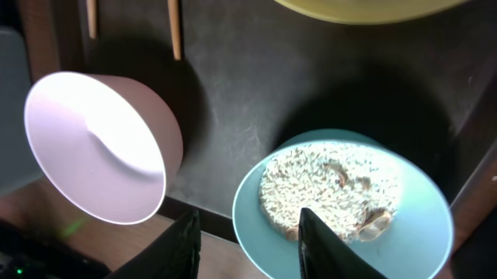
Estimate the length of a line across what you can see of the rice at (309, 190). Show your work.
Actual span ≈ 9.2 cm
Edge pixels: (260, 188), (399, 195)
Span in the image = √((399 - 260)² + (195 - 188)²) = 139 px
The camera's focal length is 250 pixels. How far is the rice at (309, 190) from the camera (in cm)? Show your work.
Depth = focal length × actual span / span in the image = 250 × 9.2 / 139 = 16.5 cm
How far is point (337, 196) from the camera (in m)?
0.173
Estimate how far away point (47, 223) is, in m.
0.324
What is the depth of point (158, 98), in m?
0.190
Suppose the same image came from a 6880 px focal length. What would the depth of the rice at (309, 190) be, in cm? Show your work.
Depth = focal length × actual span / span in the image = 6880 × 9.2 / 139 = 455.4 cm
